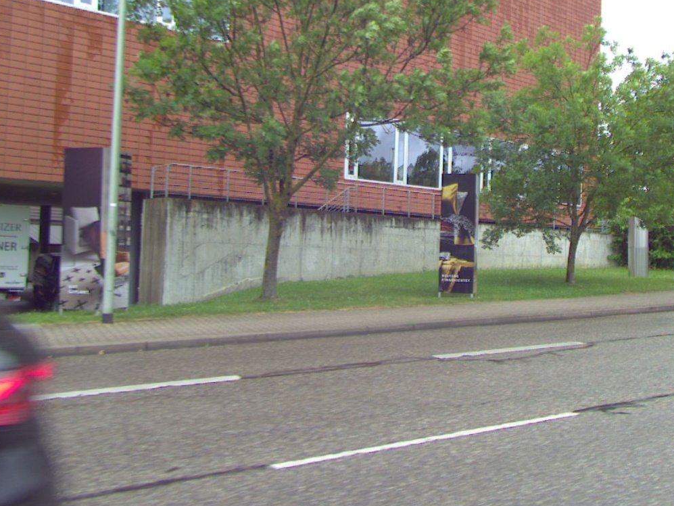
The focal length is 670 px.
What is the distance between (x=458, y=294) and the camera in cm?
1652

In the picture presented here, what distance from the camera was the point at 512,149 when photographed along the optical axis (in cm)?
1926

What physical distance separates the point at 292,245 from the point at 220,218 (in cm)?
275

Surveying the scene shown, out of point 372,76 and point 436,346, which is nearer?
point 436,346

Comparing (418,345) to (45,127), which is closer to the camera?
(418,345)

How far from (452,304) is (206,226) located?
885cm

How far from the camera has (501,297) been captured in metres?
16.3

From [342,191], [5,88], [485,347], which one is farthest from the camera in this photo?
[342,191]

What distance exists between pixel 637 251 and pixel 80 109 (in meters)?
21.6

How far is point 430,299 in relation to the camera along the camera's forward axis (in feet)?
51.9

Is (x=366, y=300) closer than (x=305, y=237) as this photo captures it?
Yes

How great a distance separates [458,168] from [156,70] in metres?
8.08

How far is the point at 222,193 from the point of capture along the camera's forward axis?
23.4 metres

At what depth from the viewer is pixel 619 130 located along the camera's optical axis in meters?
16.9

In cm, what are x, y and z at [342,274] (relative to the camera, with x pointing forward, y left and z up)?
(2179, -19, -67)

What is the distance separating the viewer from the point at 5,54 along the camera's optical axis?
18.7m

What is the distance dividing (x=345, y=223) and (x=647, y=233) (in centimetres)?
1662

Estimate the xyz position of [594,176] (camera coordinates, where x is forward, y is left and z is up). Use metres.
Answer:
(20.52, -8.05, 2.30)

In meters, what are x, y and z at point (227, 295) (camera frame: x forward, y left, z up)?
(2.33, 0.38, -0.14)

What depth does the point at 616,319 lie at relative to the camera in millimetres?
13454

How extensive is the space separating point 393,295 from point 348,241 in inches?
311

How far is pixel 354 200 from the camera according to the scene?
23.8m

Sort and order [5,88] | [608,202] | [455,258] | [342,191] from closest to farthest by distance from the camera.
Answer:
[455,258]
[5,88]
[608,202]
[342,191]
